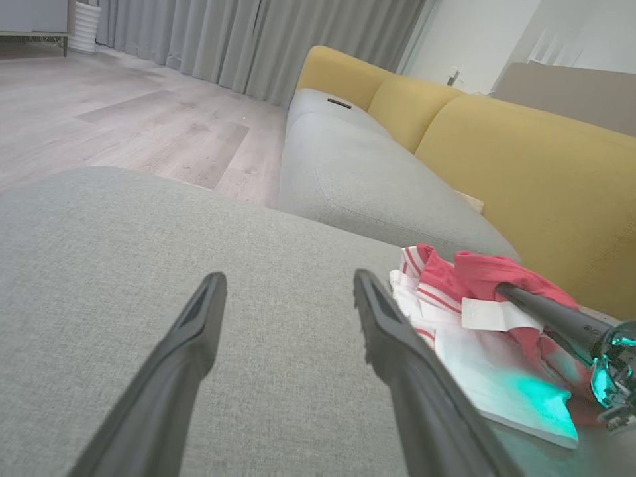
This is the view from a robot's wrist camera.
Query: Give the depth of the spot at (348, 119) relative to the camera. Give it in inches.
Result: 62.8 in
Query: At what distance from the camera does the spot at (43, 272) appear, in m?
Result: 0.215 m
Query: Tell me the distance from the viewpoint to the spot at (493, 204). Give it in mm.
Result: 1056 mm
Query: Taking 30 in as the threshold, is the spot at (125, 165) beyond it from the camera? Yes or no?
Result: yes
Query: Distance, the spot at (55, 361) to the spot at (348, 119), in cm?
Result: 159.3 cm
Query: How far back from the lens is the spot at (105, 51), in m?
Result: 2.894 m
